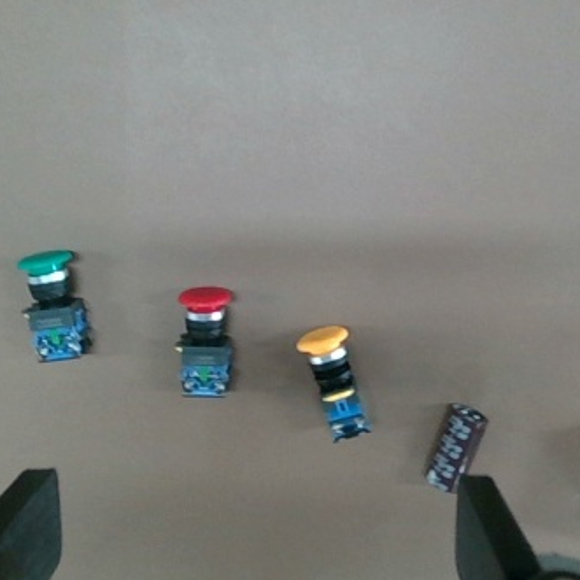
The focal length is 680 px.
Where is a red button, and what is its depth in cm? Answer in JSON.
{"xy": [205, 298], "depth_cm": 49.6}
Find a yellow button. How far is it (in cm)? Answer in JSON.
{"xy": [326, 339], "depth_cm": 49.7}
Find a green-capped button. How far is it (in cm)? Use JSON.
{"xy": [42, 263], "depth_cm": 48.7}
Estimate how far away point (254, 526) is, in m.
0.548
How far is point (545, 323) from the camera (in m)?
0.522
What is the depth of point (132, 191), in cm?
50.7
